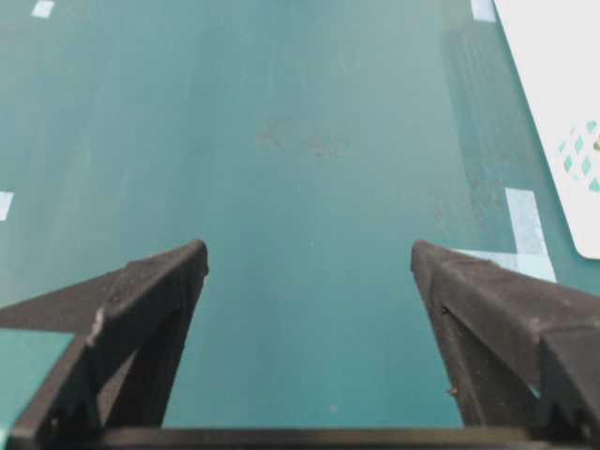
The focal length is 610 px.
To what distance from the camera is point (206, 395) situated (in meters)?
0.269

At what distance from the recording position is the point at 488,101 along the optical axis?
41.5 centimetres

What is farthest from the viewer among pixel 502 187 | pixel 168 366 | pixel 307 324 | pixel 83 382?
pixel 502 187

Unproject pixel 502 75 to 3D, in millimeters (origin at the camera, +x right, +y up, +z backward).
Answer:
(146, 113, -433)

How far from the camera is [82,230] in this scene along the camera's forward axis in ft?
1.015

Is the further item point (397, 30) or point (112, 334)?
point (397, 30)

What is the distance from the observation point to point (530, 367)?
0.093 metres

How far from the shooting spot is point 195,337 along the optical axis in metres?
0.284

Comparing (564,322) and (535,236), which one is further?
(535,236)

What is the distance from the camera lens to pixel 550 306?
10.0cm

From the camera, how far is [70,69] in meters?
0.376

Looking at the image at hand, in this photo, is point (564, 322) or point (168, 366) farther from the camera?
point (168, 366)

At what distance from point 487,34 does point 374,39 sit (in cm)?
9.3

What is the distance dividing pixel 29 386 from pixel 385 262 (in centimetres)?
26.0

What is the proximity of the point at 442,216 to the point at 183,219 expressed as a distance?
0.146 m

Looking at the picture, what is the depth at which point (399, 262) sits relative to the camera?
32.7 centimetres

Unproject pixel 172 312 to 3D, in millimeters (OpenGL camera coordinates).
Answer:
(-27, -17, -131)

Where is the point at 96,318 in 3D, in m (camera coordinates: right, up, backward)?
(-0.031, -0.013, -0.096)

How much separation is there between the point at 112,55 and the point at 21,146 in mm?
91

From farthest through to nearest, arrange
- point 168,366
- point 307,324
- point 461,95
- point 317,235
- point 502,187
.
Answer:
point 461,95 > point 502,187 > point 317,235 > point 307,324 > point 168,366

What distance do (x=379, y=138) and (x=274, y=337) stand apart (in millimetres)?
154

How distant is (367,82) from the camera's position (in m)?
0.409

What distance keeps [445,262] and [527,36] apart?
35.1cm
